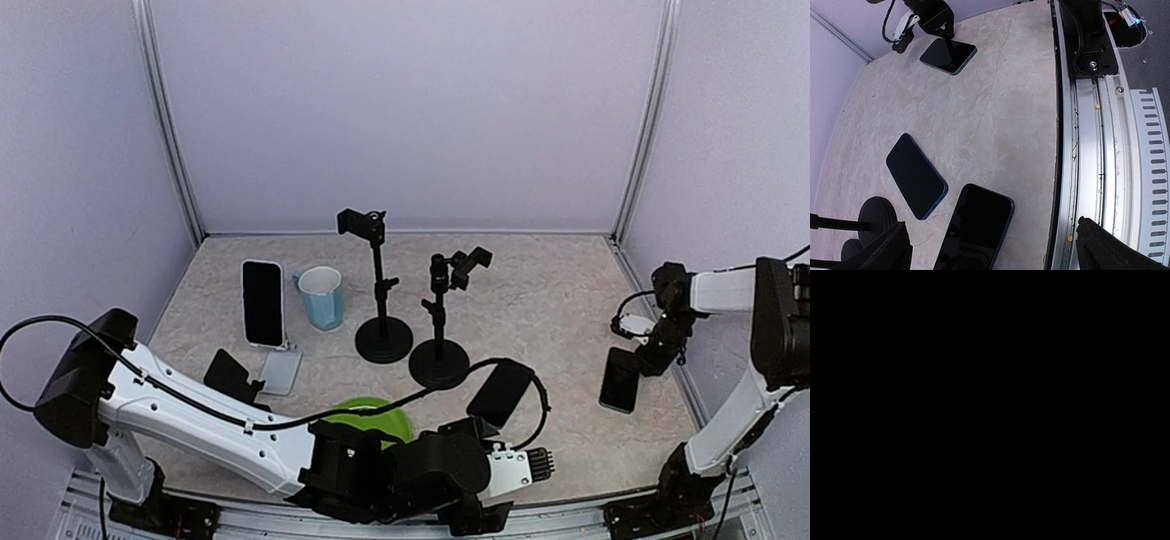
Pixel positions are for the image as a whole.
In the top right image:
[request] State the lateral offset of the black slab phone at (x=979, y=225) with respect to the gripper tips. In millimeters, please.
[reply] left by 14 mm
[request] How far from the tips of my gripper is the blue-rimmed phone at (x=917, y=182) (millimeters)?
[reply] 213 mm
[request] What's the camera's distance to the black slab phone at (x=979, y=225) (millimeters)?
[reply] 212 mm
